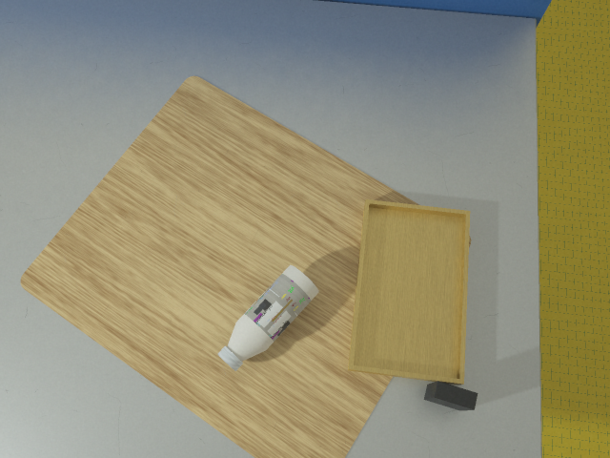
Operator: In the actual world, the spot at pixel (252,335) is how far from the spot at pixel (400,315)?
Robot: 18.8 centimetres
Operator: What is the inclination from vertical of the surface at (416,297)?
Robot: 90 deg
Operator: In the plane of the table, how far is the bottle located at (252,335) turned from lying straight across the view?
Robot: 48 deg
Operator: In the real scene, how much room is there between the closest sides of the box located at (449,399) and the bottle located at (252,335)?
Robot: 17.0 centimetres
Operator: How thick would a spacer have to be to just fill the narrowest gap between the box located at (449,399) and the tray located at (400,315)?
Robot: 0.4 centimetres
